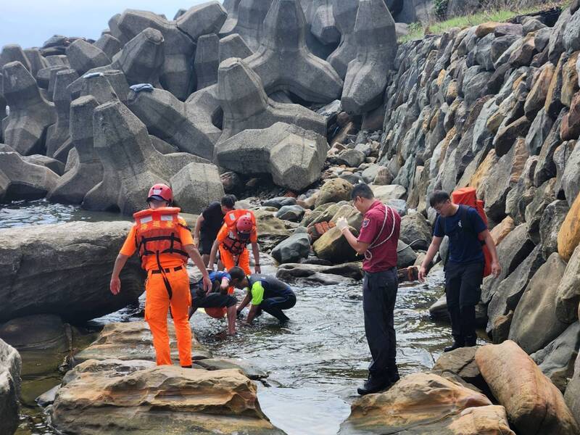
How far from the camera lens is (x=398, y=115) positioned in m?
20.3

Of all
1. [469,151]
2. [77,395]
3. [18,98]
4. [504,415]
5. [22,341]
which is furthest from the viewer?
[18,98]

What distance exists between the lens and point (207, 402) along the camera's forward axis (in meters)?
5.64

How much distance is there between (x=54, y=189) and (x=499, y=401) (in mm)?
21330

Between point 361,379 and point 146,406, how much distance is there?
2.53 meters

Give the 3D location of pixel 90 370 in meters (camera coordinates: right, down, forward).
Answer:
(-1.87, 1.43, 6.79)

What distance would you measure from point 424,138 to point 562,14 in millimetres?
7033

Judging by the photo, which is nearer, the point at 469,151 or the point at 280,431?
the point at 280,431

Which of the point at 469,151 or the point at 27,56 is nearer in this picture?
the point at 469,151

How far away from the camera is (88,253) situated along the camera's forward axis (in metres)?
9.46

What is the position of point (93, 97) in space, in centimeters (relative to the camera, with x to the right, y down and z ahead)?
(-653, -399, 2414)

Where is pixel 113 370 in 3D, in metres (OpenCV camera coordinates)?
(-1.66, 1.44, 6.84)

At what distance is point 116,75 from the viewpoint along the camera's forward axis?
1114 inches

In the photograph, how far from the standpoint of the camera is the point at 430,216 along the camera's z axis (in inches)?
521

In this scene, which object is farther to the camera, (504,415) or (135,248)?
(135,248)

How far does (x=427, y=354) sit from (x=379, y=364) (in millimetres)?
1522

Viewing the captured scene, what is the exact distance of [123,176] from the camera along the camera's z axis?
21.7 m

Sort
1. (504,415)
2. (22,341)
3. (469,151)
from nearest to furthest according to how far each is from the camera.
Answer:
(504,415)
(22,341)
(469,151)

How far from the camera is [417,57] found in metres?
19.8

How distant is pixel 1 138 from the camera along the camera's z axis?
34688 millimetres

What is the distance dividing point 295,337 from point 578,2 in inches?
207

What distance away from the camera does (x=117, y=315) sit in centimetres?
1070

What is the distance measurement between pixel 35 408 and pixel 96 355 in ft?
3.36
